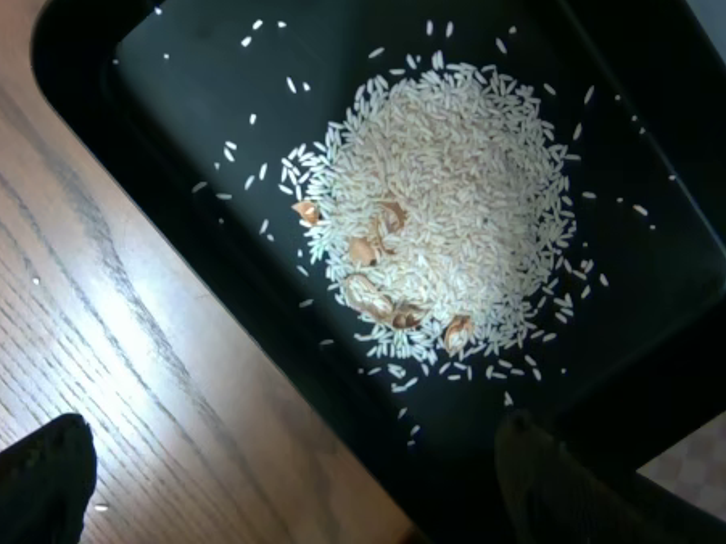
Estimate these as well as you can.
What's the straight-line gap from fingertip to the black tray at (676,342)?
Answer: 8.7 inches
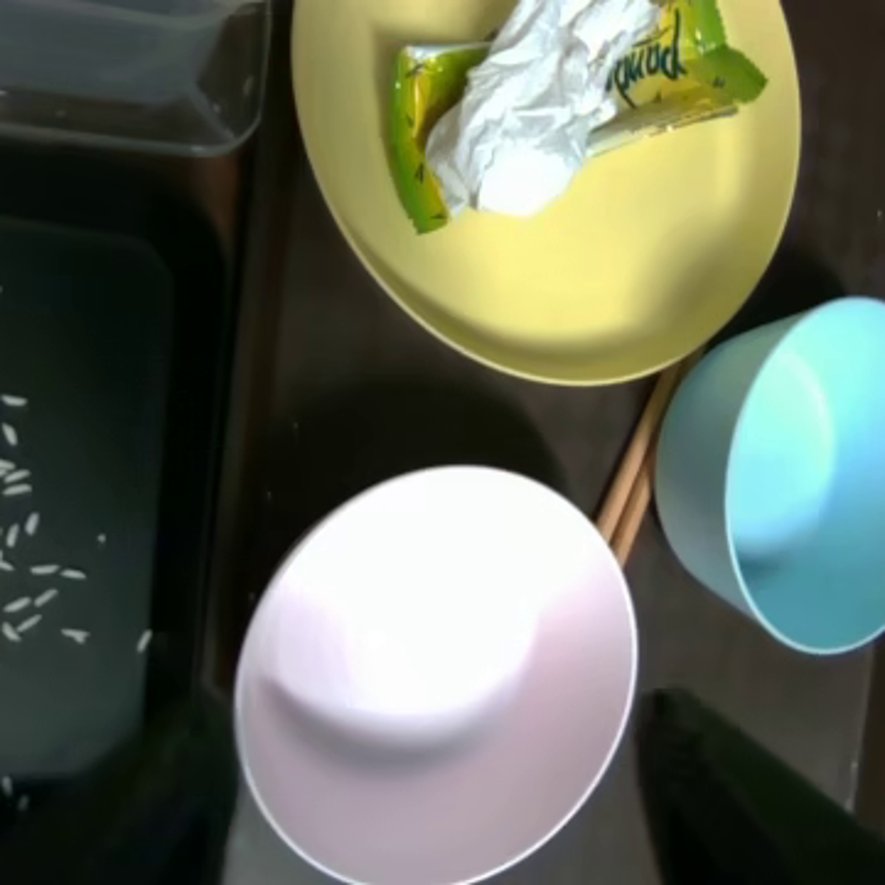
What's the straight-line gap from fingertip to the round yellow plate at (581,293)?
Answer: 8.2 inches
